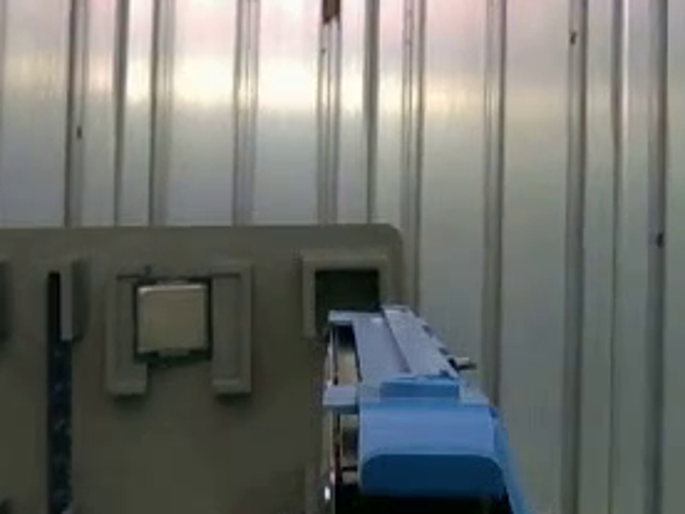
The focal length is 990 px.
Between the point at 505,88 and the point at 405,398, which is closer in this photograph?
the point at 405,398

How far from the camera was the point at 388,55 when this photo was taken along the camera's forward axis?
46.9 centimetres

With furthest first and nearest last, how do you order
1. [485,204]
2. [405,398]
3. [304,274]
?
[485,204], [304,274], [405,398]

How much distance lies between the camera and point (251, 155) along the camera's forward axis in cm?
47.0

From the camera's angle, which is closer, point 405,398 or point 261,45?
point 405,398

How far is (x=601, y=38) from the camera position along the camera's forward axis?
18.63 inches

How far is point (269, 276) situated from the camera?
0.461 metres

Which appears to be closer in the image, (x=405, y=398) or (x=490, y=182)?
(x=405, y=398)

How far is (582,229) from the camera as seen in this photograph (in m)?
0.478

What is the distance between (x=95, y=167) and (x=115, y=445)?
0.426 ft

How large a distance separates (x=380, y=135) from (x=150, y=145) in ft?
0.361

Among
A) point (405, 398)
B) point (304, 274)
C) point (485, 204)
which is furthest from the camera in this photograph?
point (485, 204)

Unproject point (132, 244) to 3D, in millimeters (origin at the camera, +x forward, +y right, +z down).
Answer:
(458, -97, -6)

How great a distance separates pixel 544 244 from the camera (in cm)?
47.7

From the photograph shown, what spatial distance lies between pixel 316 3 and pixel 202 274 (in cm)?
14.0

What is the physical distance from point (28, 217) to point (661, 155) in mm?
307

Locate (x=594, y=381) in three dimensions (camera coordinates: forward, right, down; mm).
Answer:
(479, 121, 59)

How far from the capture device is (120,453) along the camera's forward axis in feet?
1.517

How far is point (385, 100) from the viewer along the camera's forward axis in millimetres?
470

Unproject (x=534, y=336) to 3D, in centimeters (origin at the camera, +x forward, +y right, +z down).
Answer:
(47.8, 9.2, 3.8)

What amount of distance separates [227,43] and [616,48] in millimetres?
190

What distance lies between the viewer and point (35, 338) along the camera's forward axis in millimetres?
457

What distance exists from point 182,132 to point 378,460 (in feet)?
1.189
